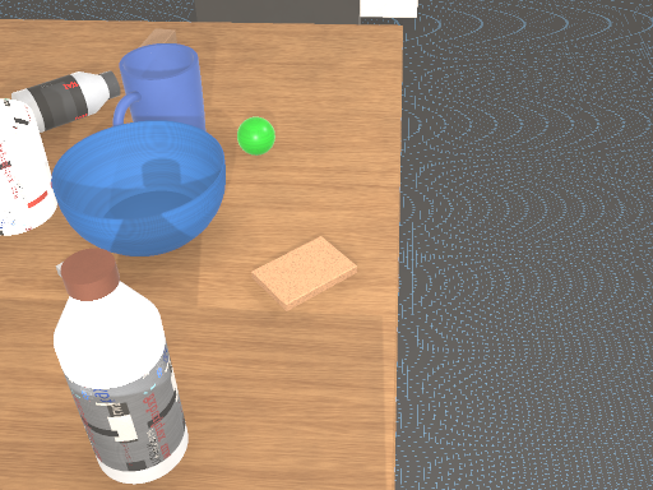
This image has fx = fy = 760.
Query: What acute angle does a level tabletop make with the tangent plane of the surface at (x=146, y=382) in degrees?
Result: 90°
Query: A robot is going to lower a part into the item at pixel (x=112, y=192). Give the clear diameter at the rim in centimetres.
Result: 15 cm
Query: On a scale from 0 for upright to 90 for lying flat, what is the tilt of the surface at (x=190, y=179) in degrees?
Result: 39°
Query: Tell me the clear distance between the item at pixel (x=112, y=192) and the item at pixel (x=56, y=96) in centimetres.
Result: 14 cm
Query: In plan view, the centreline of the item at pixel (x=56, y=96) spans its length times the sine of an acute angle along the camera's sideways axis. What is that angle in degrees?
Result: 54°
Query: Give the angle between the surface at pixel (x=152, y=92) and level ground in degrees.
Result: 89°
